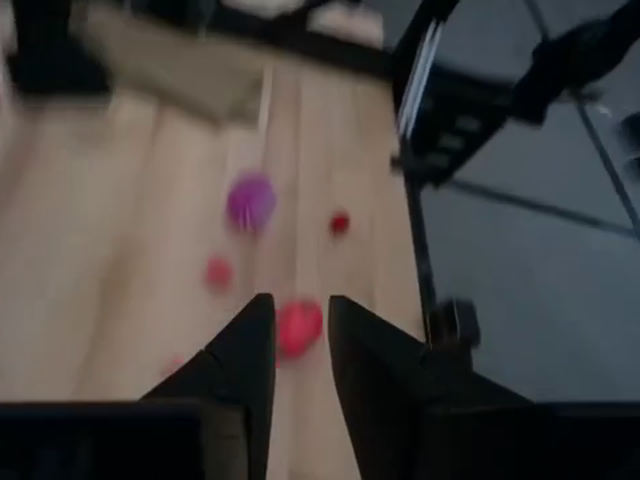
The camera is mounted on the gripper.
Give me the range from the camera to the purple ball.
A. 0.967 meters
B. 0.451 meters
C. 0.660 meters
B
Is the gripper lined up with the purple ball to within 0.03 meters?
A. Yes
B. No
B
